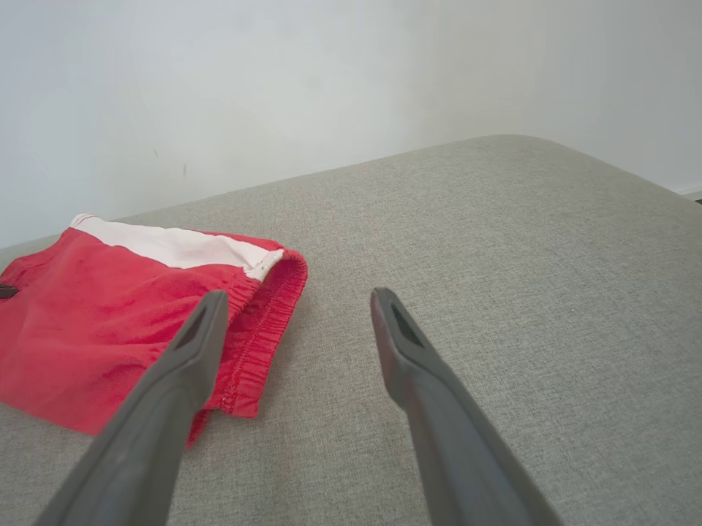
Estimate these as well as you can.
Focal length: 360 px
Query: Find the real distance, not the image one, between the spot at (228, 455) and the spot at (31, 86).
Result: 61.0 cm.
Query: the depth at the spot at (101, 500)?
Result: 4.7 cm.
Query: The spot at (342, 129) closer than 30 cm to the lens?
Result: No.
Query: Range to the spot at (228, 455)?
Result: 16.3 cm.
